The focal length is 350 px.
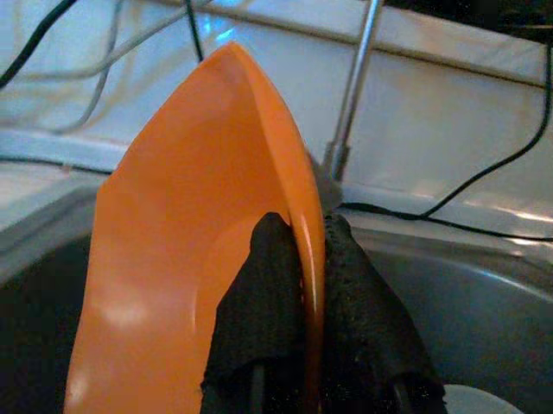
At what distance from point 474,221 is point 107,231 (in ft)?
1.50

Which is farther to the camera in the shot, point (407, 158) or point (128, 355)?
point (407, 158)

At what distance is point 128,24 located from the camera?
14.24 inches

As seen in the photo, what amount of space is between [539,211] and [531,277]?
16.5cm

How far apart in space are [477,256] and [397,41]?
10.09 inches

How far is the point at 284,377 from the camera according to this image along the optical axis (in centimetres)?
5.6

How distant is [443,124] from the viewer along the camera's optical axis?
0.44m

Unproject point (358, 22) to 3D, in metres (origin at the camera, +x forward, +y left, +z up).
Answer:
(0.366, -0.086, 0.191)

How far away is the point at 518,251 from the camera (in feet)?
1.40

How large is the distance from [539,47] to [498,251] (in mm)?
236

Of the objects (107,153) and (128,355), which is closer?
(128,355)

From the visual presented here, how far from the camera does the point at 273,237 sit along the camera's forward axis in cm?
7.3

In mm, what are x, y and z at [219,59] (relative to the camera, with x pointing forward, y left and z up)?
(134, 22, 56)

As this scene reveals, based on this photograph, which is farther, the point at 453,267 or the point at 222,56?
the point at 453,267

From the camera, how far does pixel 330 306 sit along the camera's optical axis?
2.53 inches

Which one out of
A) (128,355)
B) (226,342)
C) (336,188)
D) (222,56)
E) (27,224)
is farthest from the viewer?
(336,188)

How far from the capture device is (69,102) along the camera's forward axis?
0.39m

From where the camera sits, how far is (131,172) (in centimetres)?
20.6

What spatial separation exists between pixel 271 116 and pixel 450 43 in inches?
14.90

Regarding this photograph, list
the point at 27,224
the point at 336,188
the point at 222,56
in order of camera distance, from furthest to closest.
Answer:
the point at 336,188, the point at 27,224, the point at 222,56

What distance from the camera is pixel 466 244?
1.362 feet

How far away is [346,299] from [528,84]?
48.7cm

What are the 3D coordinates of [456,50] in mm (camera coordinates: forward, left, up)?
(384, -200, 170)
